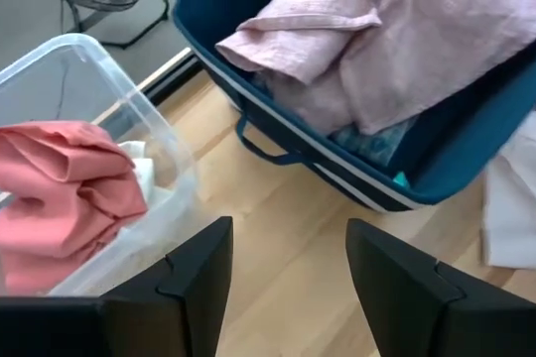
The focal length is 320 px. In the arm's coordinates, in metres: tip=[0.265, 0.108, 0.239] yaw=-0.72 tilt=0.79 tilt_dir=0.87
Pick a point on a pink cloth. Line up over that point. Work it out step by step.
Pink cloth: pixel (54, 193)
Where the gripper would land: (276, 299)
Error right in the image ~ -0.169 m
Error up in the image ~ 0.066 m
Image right, in the arm's axes = (cos(yaw), sin(yaw)) = (cos(-0.72), sin(-0.72)) = (0.752, -0.659)
Image up, in the arm's axes = (-sin(yaw), cos(yaw)) = (0.659, 0.752)
Move = error right * image right + error up * image up = -0.169 * (0.752, -0.659) + 0.066 * (0.659, 0.752) = (-0.084, 0.161) m
Goal = tip + move = (0.265, 0.108) + (-0.084, 0.161) = (0.181, 0.269) m
Length of the move = sqrt((-0.084)**2 + 0.161**2) = 0.182 m
Lined up before moving (within 0.02 m)? 0.182 >= 0.02, so no
